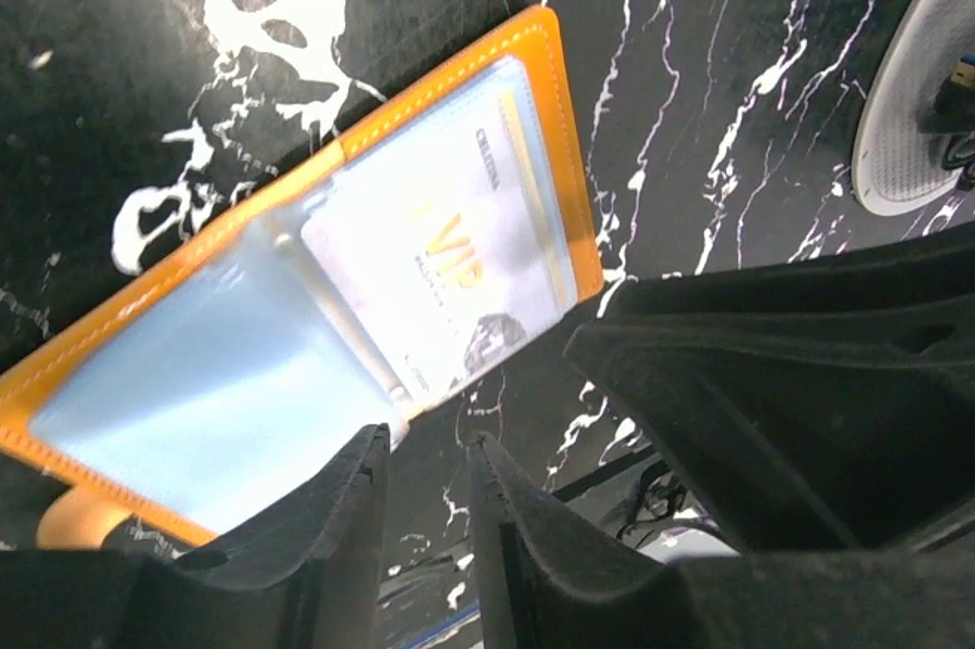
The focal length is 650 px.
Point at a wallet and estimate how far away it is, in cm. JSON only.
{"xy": [392, 268], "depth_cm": 16.4}
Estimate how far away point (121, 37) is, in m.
0.111
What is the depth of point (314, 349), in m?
0.168
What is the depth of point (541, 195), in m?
0.175
